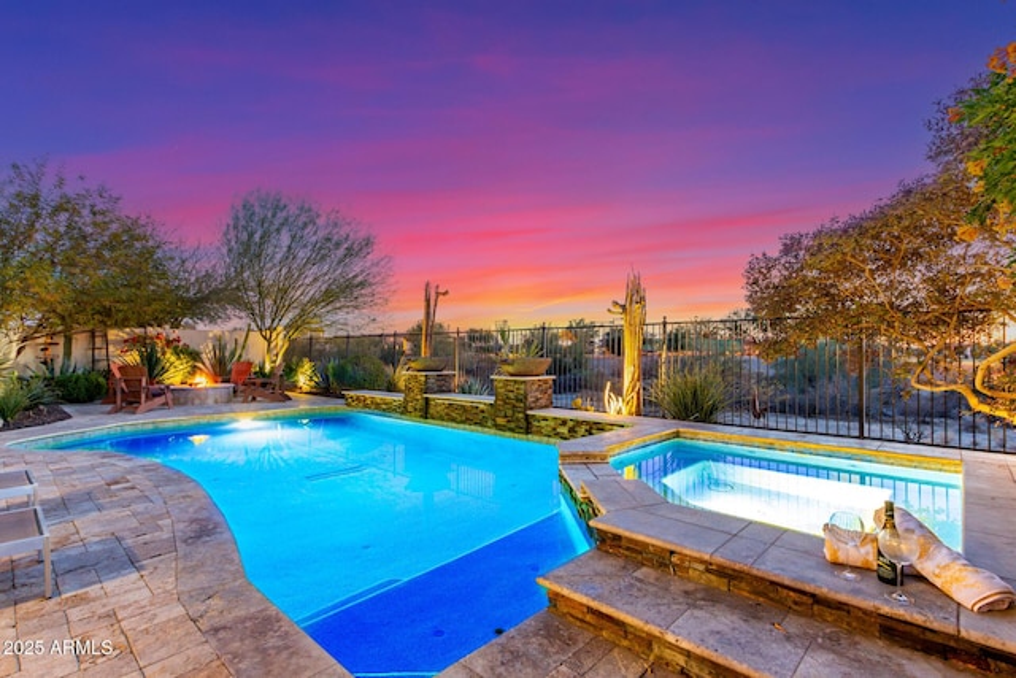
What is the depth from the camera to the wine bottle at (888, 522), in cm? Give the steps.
Edges: (886, 500), (886, 584)
True size across the view ≈ 34.1 cm
Apparent size = 584 - 500 = 84 px
Focal length ≈ 460 px
Depth = focal length × true size / apparent size = 460 × 34.1 / 84 = 186.7 cm
